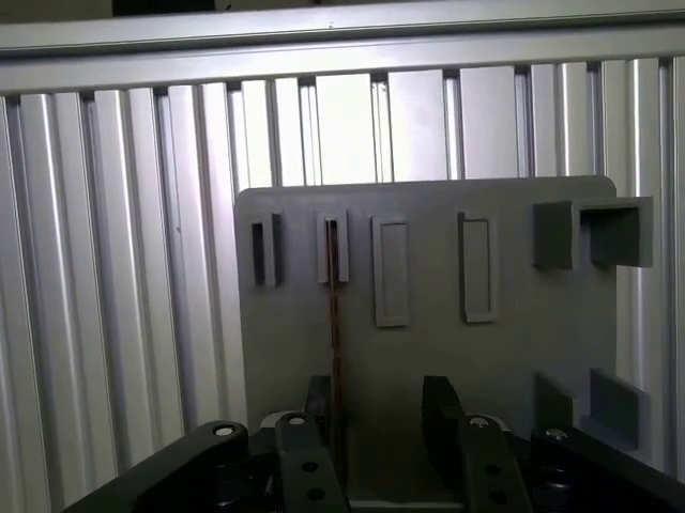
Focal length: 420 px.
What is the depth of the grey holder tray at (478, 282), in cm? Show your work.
True span ≈ 20.5 cm
Edges: (242, 348), (616, 333)
Span in the image = √((616 − 242)² + (348 − 333)²) = 374 px
Depth = focal length × true span ÷ span in the image = 420 × 20.5 ÷ 374 = 23.0 cm
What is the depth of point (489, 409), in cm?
23.2
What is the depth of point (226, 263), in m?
0.233
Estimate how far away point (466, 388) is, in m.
0.231
